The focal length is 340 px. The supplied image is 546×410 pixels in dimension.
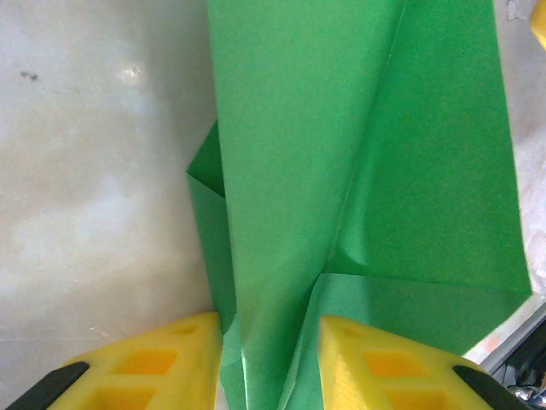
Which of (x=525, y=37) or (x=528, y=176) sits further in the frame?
(x=528, y=176)

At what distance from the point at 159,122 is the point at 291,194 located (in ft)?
0.106

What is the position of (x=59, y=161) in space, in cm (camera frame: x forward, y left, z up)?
(6.2, 3.9, 0.9)

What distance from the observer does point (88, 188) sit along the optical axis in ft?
0.217

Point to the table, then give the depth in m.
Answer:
(85,170), 0.065 m

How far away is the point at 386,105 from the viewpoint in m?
0.088

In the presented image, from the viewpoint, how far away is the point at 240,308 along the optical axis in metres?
0.083

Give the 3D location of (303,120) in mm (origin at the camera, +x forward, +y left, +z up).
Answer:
(72, -8, 19)

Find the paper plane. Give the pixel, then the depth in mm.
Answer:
(341, 170), 85 mm

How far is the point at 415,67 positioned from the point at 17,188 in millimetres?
92

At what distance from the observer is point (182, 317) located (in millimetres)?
87

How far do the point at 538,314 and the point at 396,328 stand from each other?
27.7 centimetres

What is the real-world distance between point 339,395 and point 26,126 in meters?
0.080

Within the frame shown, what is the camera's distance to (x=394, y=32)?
82 mm

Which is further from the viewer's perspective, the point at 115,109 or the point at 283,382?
the point at 283,382

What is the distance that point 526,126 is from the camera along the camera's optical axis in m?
0.165

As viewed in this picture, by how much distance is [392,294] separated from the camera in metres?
0.092

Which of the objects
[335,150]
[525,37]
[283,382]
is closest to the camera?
[335,150]

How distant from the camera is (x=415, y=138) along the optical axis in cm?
8.6
